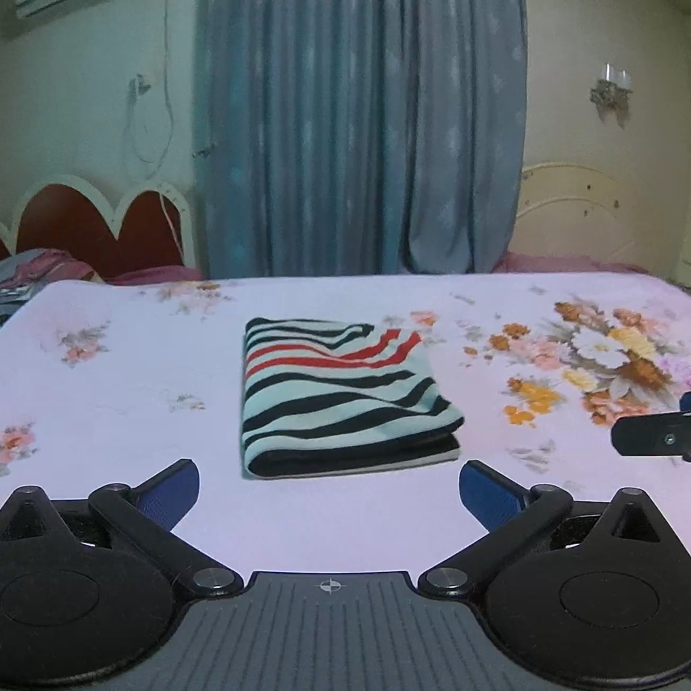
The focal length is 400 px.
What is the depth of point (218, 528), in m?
0.329
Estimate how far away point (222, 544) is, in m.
0.314
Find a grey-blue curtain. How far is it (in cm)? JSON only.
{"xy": [357, 133], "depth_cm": 158.3}
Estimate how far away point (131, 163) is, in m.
1.560
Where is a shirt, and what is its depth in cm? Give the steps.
Pixel: (342, 403)
Endpoints: (241, 398), (451, 403)
Size in the image = sqrt((451 - 241)**2 + (403 - 398)**2) = 210 px
Real size ~ 24.1 cm
Depth = focal length * real size / size in the image = 400 * 24.1 / 210 = 45.9 cm
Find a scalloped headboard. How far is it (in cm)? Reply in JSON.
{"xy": [91, 228], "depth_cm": 163.4}
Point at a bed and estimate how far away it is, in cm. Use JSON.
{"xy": [64, 425], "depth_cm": 42.9}
